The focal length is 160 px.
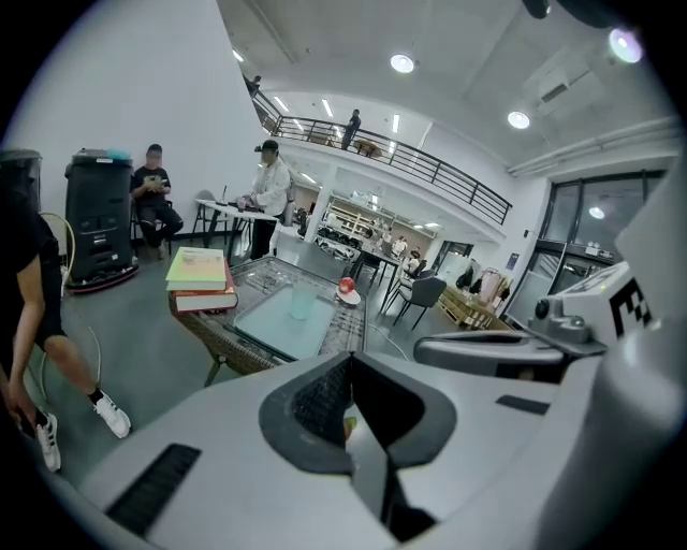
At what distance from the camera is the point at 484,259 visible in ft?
13.452

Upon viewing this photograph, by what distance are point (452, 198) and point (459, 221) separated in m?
0.896

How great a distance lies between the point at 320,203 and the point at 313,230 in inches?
30.57

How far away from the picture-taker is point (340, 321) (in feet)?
1.948

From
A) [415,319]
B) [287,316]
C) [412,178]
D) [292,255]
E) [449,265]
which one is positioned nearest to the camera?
[287,316]

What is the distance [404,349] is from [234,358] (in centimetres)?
176.7

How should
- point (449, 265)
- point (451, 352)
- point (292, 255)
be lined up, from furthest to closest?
point (449, 265) → point (292, 255) → point (451, 352)

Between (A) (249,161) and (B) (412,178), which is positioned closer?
(A) (249,161)

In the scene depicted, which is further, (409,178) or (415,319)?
(409,178)

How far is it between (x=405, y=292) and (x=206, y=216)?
3.238 m

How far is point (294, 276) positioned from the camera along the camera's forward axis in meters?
0.798

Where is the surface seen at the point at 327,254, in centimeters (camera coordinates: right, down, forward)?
(-47.1, -54.0, 427.2)

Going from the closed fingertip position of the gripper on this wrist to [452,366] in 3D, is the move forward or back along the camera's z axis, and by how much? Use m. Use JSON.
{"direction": "back", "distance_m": 0.019}

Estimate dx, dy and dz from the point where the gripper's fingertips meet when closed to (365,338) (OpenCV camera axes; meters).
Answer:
(0.060, 0.170, 0.424)

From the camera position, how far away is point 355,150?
4051 millimetres

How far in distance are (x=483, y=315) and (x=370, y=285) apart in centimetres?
259.4

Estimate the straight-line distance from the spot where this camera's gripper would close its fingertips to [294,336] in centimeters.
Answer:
36.9

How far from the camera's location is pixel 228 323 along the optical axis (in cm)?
37.1

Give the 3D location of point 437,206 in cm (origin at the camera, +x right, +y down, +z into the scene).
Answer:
(243.8, -179.8, 379.7)

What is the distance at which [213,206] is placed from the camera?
4.136 ft

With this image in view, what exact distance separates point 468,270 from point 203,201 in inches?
237.90

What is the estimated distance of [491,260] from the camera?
3843 millimetres

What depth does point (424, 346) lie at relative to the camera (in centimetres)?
11.0

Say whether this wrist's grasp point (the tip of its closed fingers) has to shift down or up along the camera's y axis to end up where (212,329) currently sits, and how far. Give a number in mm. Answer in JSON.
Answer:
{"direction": "down", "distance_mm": 84}

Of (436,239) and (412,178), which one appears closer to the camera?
(412,178)

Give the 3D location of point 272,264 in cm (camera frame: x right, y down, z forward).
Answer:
(-39.0, -5.0, 81.5)

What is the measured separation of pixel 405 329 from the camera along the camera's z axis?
2105 millimetres
